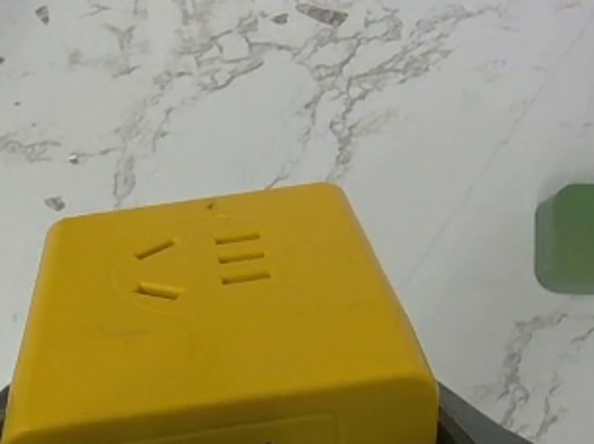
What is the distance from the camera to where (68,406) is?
0.097 meters

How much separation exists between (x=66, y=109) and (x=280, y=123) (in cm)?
11.2

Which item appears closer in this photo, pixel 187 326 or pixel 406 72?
pixel 187 326

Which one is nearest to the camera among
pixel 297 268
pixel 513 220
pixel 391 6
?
pixel 297 268

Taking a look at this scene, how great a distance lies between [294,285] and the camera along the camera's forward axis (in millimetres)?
119

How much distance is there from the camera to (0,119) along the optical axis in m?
0.394

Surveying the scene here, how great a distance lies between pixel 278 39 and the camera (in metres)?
0.398

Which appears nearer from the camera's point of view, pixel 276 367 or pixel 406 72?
pixel 276 367

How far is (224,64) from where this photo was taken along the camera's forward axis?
1.300 feet

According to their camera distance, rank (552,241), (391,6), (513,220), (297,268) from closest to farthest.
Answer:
(297,268) < (552,241) < (513,220) < (391,6)

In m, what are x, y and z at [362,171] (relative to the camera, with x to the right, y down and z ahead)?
(0.032, -0.024, 0.382)

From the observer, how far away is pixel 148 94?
0.394 metres

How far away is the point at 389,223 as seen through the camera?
14.82 inches

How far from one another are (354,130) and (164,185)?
9.9cm

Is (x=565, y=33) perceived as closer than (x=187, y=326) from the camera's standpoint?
No

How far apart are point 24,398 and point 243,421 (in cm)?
3.0

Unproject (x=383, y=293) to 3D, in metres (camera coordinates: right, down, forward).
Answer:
(0.013, 0.011, 0.117)

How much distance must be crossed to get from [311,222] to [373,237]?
0.791 feet

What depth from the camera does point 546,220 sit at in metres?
0.355

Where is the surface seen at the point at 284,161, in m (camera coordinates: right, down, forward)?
(-0.007, -0.030, 0.384)

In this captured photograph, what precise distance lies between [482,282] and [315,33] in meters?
0.151

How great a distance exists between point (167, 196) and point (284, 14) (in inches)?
4.42

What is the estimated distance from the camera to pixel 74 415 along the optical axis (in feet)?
0.312
